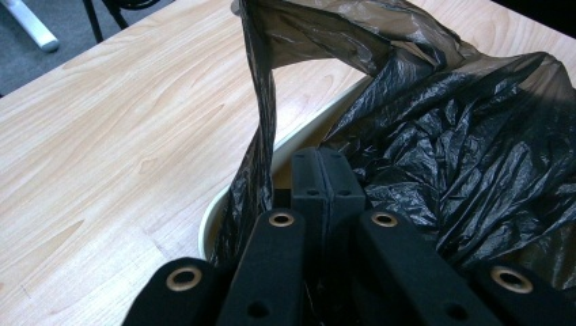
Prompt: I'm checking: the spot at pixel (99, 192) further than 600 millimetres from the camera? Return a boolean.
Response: false

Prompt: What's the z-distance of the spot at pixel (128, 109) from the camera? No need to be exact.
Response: ~325 millimetres

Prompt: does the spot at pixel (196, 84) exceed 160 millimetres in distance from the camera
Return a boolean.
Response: true

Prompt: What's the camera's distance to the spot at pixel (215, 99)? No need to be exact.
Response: ~332 millimetres

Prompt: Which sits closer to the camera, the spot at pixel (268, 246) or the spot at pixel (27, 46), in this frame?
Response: the spot at pixel (268, 246)

